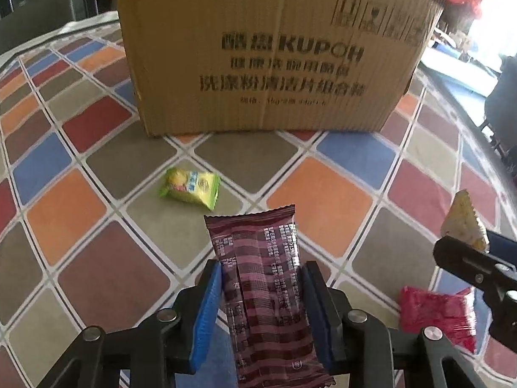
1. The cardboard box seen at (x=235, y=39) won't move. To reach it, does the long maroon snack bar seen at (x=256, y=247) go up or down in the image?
up
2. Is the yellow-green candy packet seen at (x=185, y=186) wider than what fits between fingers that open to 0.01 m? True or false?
true
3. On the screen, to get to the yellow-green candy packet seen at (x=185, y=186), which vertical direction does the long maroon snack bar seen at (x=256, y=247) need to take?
up
